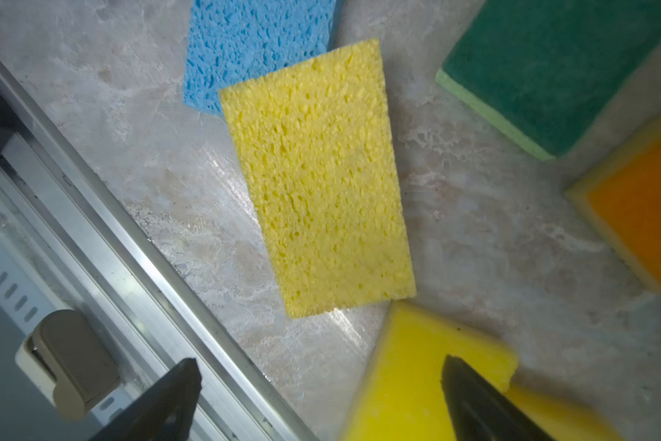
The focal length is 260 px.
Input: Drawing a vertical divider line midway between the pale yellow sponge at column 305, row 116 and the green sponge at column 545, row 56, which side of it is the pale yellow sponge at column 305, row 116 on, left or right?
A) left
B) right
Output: A
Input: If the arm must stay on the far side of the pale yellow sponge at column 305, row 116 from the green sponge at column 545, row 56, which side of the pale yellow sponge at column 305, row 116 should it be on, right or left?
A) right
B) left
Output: B
